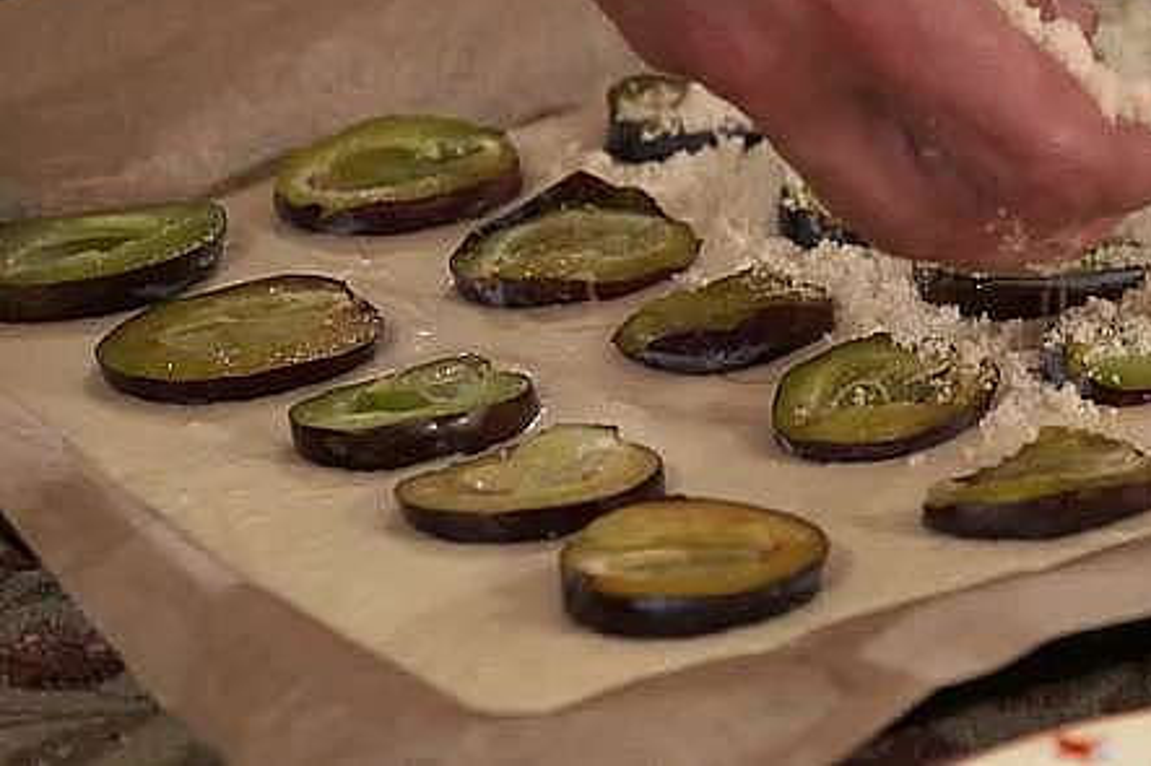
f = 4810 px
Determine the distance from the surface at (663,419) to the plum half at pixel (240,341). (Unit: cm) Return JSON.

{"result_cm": 6.7}

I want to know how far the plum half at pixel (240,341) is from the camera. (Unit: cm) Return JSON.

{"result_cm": 72.2}

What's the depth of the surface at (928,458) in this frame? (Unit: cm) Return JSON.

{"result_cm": 68.8}

